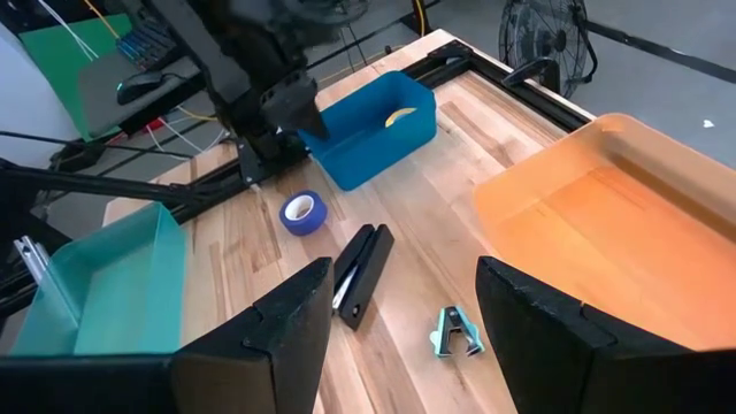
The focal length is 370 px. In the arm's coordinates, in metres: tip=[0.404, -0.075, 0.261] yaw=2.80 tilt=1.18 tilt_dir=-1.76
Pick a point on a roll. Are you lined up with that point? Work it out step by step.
Roll: pixel (303, 214)
Spot straight below the gripper: below the image
Offset right in the image ≈ -0.202 m
Offset up in the image ≈ 0.300 m
Image right, in the arm's axes = (cos(yaw), sin(yaw)) = (cos(2.80), sin(2.80)) = (-0.942, 0.335)
Image up, in the arm's axes = (-sin(yaw), cos(yaw)) = (-0.335, -0.942)
Move = offset right × image right + offset up × image up = -0.202 × (-0.942, 0.335) + 0.300 × (-0.335, -0.942) = (0.090, -0.350) m
Target = tip + move = (0.404, -0.075) + (0.090, -0.350) = (0.494, -0.425) m
Distance to move = √(0.090² + (-0.350)²) = 0.361 m
Lined up (within 0.02 m)? 0.361 ≥ 0.02, so no
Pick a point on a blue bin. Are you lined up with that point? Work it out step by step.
Blue bin: pixel (366, 145)
Spot straight below the gripper: below the image
Offset right in the image ≈ -0.091 m
Offset up in the image ≈ 0.351 m
Image right, in the arm's axes = (cos(yaw), sin(yaw)) = (cos(2.80), sin(2.80)) = (-0.942, 0.335)
Image up, in the arm's axes = (-sin(yaw), cos(yaw)) = (-0.335, -0.942)
Move = offset right × image right + offset up × image up = -0.091 × (-0.942, 0.335) + 0.351 × (-0.335, -0.942) = (-0.032, -0.361) m
Target = tip + move = (0.404, -0.075) + (-0.032, -0.361) = (0.372, -0.436) m
Distance to move = √((-0.032)² + (-0.361)²) = 0.362 m
Lined up (within 0.02 m)? 0.362 ≥ 0.02, so no
